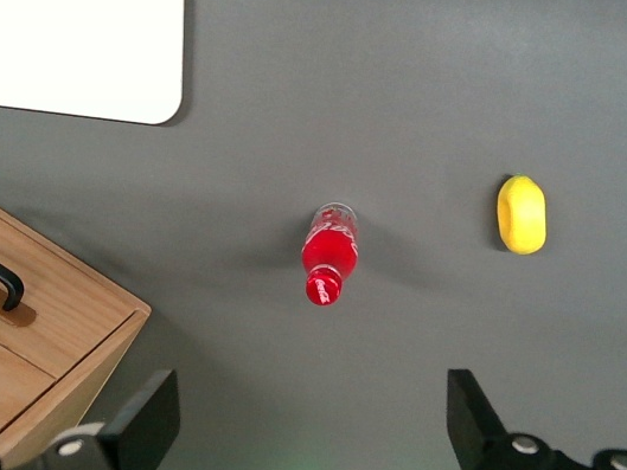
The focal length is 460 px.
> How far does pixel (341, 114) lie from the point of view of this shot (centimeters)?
48.7
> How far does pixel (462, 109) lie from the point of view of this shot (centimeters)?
47.3
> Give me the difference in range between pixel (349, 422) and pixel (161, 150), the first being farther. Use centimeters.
8.9
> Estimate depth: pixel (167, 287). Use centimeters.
57.3
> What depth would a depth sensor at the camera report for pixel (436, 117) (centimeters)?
47.9
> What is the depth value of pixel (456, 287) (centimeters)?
53.6
